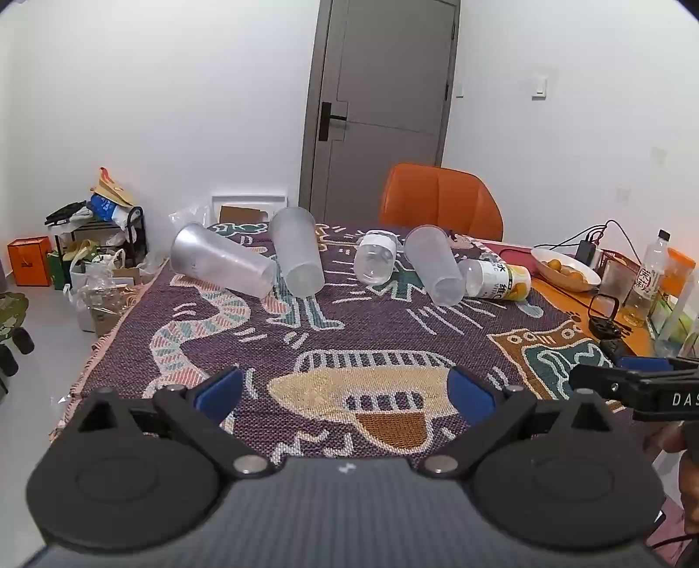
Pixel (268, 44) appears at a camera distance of 138.7 centimetres.
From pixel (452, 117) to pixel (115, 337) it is 200.6 centimetres.
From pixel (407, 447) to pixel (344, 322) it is 19.4 centimetres.
